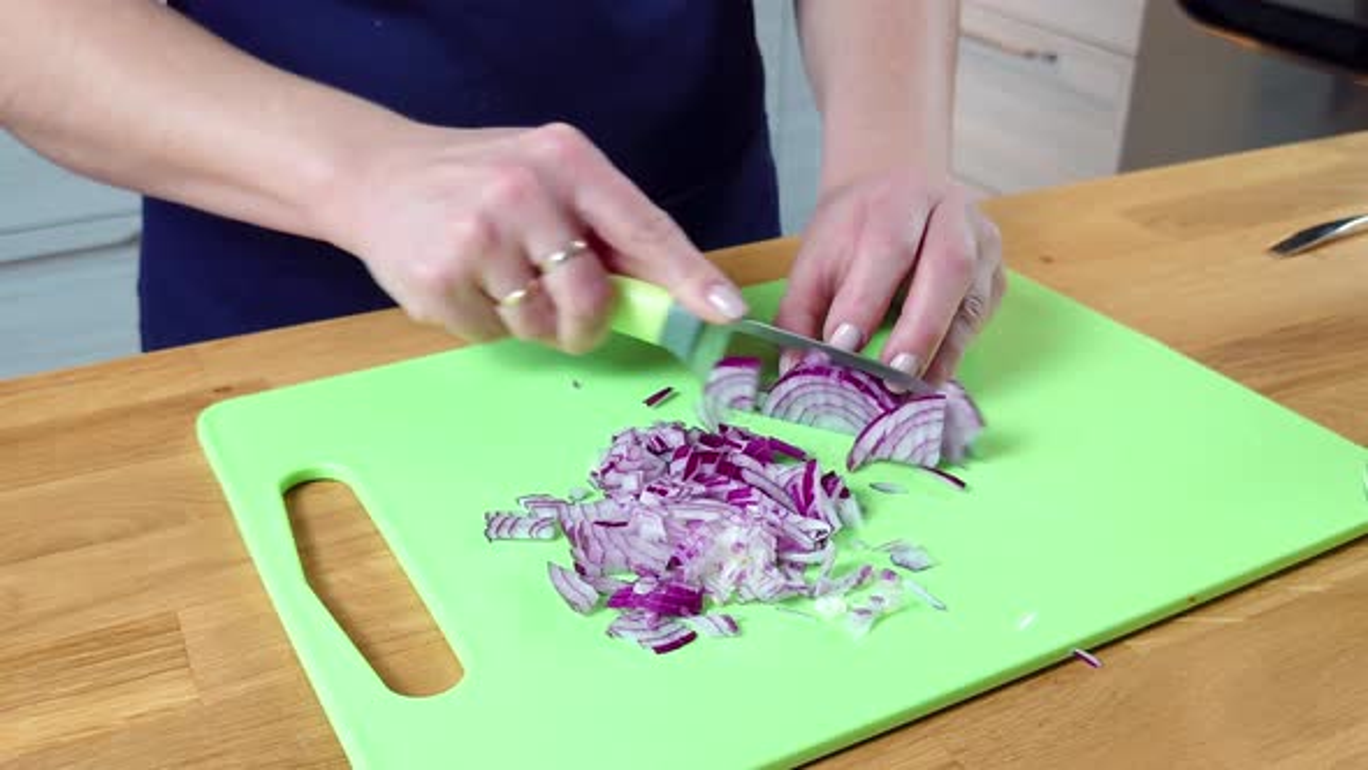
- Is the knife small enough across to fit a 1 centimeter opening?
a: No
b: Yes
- a
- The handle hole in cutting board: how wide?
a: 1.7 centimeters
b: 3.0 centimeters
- b
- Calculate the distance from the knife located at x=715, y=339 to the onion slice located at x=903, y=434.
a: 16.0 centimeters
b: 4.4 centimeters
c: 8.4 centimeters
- c
